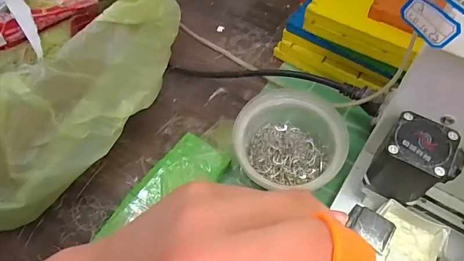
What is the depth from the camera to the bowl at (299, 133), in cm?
34.4
